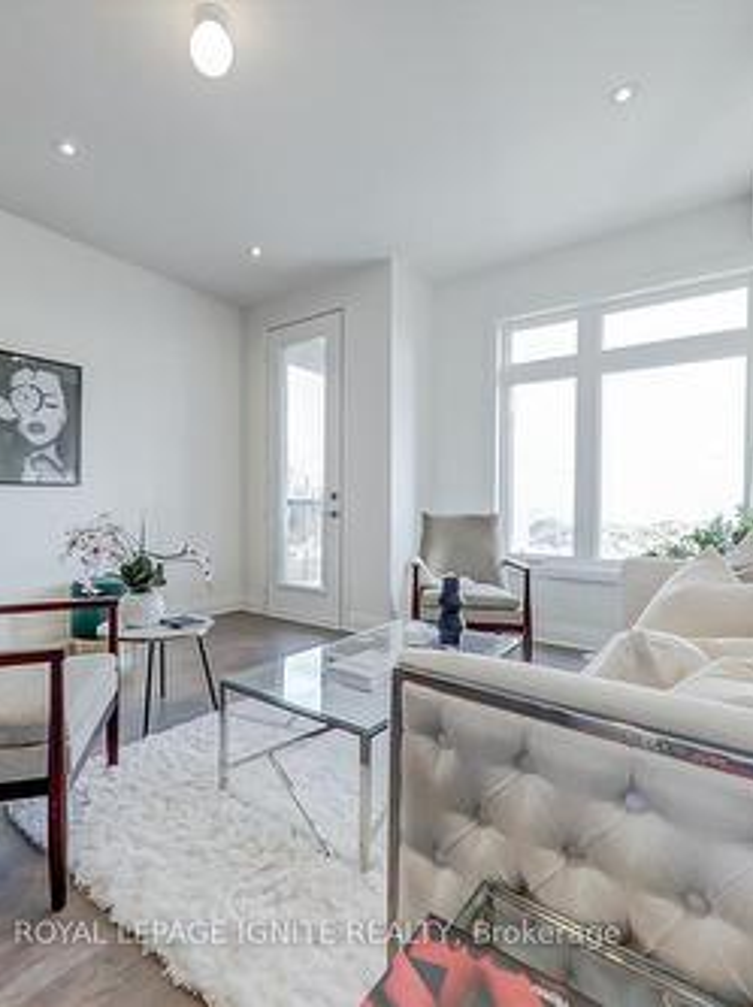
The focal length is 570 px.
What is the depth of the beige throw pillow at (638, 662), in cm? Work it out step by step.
Edges: (583, 670), (709, 657)
Actual span: about 21.5 cm
Span in pixels = sqrt((709 - 583)^2 + (670 - 657)^2) = 127 px
Distance = focal length * actual span / span in pixels = 570 * 21.5 / 127 = 96.5 cm
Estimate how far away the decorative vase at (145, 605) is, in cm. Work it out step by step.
Edges: (119, 607), (166, 607)
Actual span: about 19.5 cm
Span in pixels = 166 - 119 = 47 px
Distance = focal length * actual span / span in pixels = 570 * 19.5 / 47 = 236.5 cm
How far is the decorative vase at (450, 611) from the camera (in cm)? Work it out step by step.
Edges: (449, 574), (452, 648)
Actual span: about 28.2 cm
Span in pixels = sqrt((452 - 449)^2 + (648 - 574)^2) = 74 px
Distance = focal length * actual span / span in pixels = 570 * 28.2 / 74 = 217.2 cm
